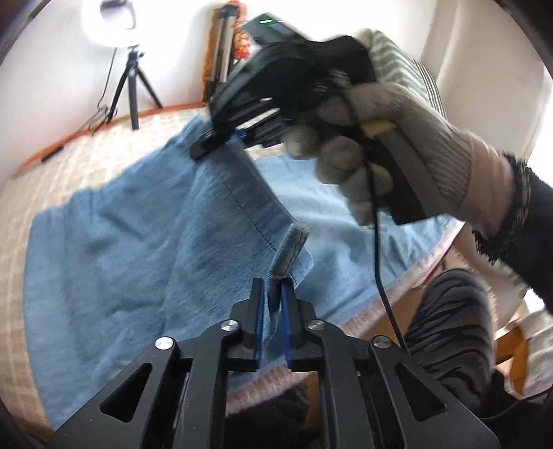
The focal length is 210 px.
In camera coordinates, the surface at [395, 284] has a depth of 20.9cm.
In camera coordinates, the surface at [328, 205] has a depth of 25.4cm.
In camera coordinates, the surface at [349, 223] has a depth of 23.8cm.
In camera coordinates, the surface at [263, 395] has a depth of 13.1cm.
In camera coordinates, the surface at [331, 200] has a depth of 26.3cm.
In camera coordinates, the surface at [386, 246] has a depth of 22.6cm.
